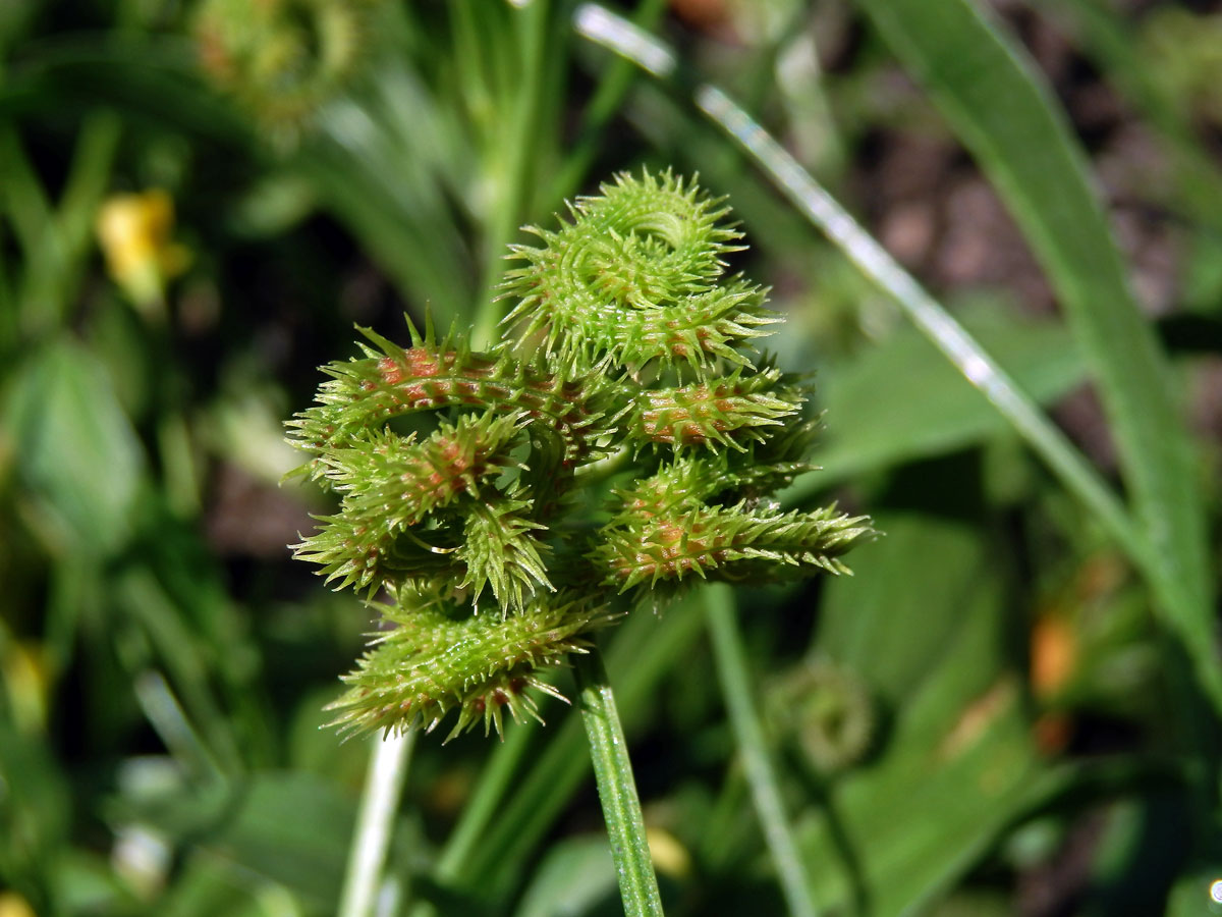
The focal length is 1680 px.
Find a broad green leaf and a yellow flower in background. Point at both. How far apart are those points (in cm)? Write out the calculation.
Broad green leaf: pixel (930, 396), depth ≈ 7.9 cm
Yellow flower in background: pixel (141, 244), depth ≈ 8.9 cm
Difference in the image plane ≈ 4.1 cm
Depth difference = 8.9 − 7.9 = 1.0 cm
Distance = √(difference in the image plane² + depth difference²) = √(4.1² + 1.0²) = 4.2 cm
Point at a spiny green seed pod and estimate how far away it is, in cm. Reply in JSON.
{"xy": [552, 461], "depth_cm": 5.1}
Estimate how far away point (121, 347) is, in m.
0.093
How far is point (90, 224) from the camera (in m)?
0.092
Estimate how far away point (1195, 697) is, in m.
0.071
